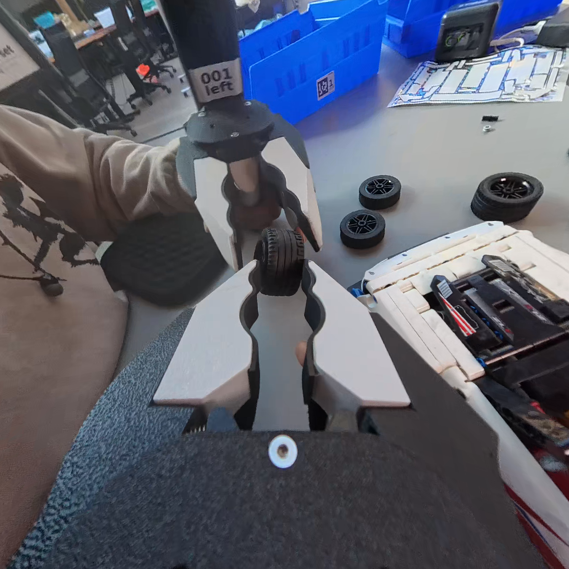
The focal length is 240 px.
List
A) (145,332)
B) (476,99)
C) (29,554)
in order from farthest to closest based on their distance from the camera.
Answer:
1. (476,99)
2. (145,332)
3. (29,554)

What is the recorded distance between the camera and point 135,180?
0.300 meters

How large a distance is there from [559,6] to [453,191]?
1.767 ft

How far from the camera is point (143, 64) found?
381.8cm

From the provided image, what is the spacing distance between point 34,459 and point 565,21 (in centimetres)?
75.7

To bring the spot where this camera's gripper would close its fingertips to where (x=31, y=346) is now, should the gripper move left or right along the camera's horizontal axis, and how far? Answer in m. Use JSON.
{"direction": "left", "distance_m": 0.193}

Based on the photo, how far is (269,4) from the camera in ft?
6.096

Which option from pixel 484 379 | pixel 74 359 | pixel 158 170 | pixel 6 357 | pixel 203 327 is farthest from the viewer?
pixel 158 170

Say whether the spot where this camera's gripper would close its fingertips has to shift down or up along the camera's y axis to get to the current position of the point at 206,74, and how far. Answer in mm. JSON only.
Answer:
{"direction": "up", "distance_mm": 145}

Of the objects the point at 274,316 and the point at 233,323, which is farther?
the point at 274,316

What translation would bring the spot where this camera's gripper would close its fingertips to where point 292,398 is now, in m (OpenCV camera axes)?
(0.006, 0.098, 0.022)

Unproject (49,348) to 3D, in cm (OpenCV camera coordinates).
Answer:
(-18.9, 5.1, 19.2)

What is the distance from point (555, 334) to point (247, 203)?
22.8 cm

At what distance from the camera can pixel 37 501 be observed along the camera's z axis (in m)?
0.165

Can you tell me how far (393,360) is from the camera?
7.4 centimetres

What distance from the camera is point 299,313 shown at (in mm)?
213

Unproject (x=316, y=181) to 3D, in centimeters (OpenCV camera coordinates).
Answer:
(4.3, -13.7, 31.8)

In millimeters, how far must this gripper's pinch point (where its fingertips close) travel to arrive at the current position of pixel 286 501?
122

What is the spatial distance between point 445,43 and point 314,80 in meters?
0.228

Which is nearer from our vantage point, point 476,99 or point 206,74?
point 206,74

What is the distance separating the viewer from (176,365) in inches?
2.82

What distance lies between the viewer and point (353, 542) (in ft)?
0.127

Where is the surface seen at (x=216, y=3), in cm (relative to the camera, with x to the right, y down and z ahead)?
(-4.1, -16.9, 14.4)

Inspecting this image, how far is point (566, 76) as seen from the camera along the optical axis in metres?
0.301

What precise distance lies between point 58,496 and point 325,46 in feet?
1.753

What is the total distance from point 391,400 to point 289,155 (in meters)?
0.178

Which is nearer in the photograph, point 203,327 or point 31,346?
point 203,327
